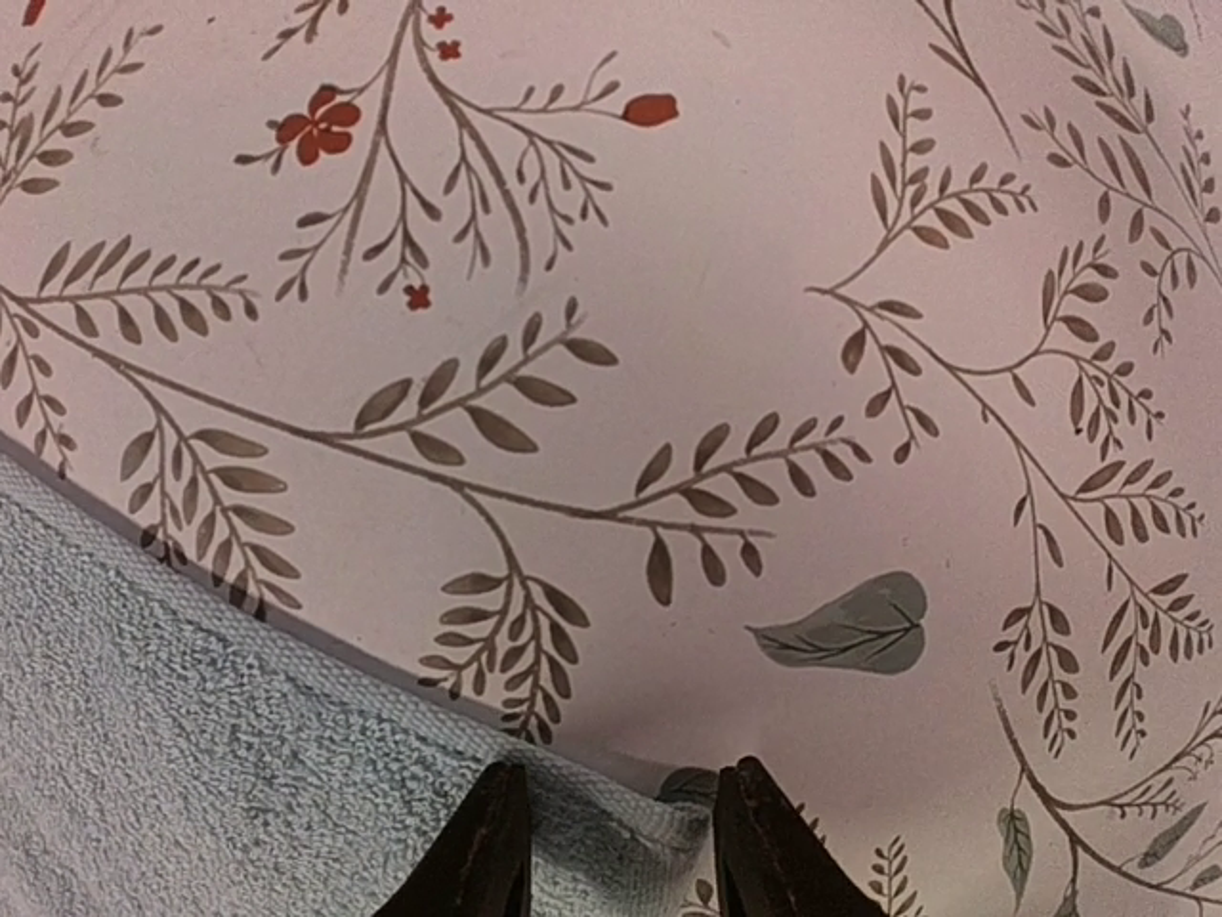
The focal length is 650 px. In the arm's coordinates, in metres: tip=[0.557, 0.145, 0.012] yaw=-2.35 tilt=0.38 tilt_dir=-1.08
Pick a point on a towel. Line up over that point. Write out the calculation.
Towel: at (201, 768)
Where the gripper would land: (620, 777)
Error right in the picture ≈ -0.074 m
Error up in the picture ≈ -0.001 m
Picture right, in the arm's axes = (cos(yaw), sin(yaw)) = (cos(-2.35), sin(-2.35)) = (-0.703, -0.711)
Picture up, in the arm's axes = (-sin(yaw), cos(yaw)) = (0.711, -0.703)
Move = error right × picture right + error up × picture up = -0.074 × (-0.703, -0.711) + (-0.001) × (0.711, -0.703) = (0.051, 0.053) m
New position = tip + move = (0.557, 0.145) + (0.051, 0.053) = (0.608, 0.198) m
Length of the move = √(0.051² + 0.053²) = 0.074 m
Lined up already (within 0.02 m)? 0.074 ≥ 0.02, so no
